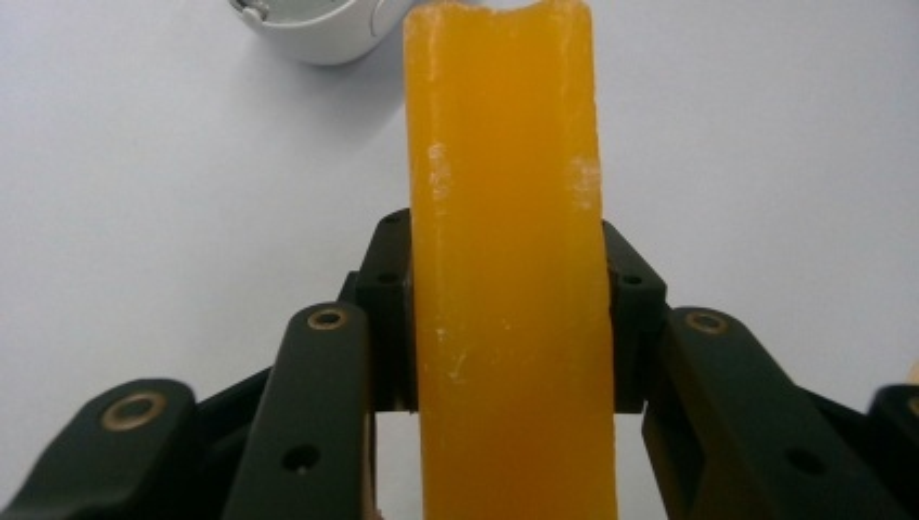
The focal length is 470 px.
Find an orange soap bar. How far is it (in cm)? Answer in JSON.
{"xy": [512, 291], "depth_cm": 7.8}
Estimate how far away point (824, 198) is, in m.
0.218
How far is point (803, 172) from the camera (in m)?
0.222
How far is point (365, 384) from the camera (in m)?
0.063
